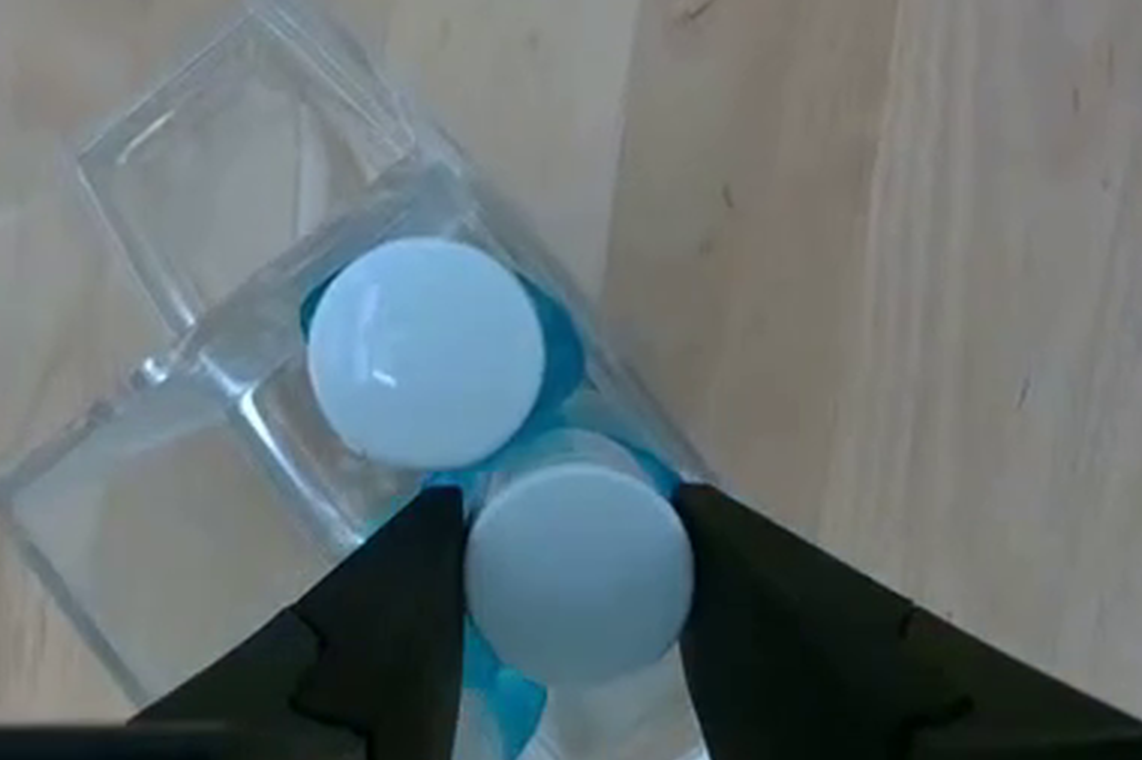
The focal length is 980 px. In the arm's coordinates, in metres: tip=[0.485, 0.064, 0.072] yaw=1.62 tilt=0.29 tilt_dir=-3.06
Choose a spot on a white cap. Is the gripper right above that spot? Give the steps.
White cap: at (425, 334)
Where the gripper would land: (560, 518)
Error right in the picture ~ -0.014 m
Error up in the picture ~ 0.022 m
Picture right, in the arm's axes = (cos(yaw), sin(yaw)) = (cos(1.62), sin(1.62)) = (-0.049, 0.999)
Picture up, in the arm's axes = (-sin(yaw), cos(yaw)) = (-0.999, -0.049)
Move = error right * picture right + error up * picture up = -0.014 * (-0.049, 0.999) + 0.022 * (-0.999, -0.049) = (-0.021, -0.015) m
Target = tip + move = (0.485, 0.064) + (-0.021, -0.015) = (0.464, 0.049) m
Length of the move = sqrt((-0.021)**2 + (-0.015)**2) = 0.026 m
Lined up (within 0.02 m)? 0.026 >= 0.02, so no
